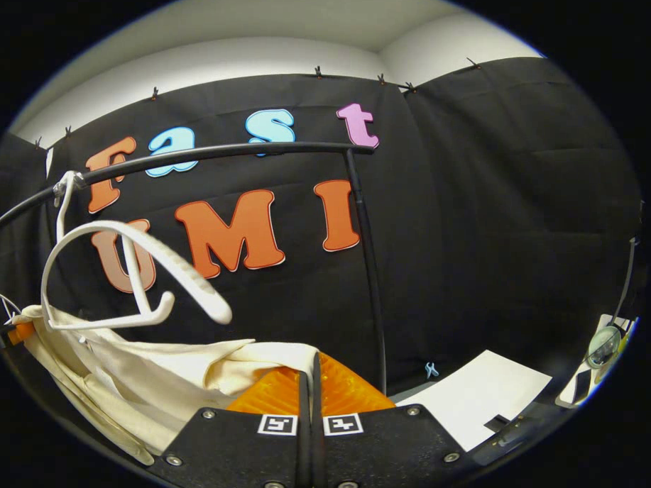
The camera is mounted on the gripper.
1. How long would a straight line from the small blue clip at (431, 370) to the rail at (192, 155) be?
~1690 mm
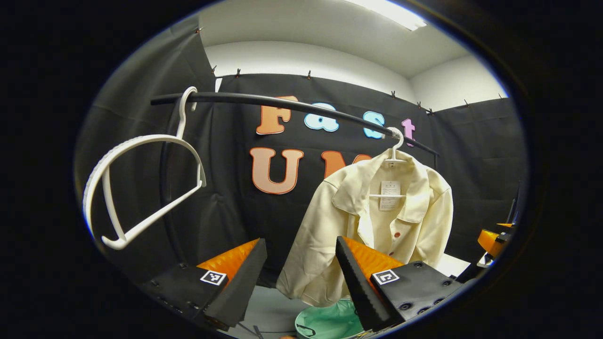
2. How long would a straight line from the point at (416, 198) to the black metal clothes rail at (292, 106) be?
~346 mm
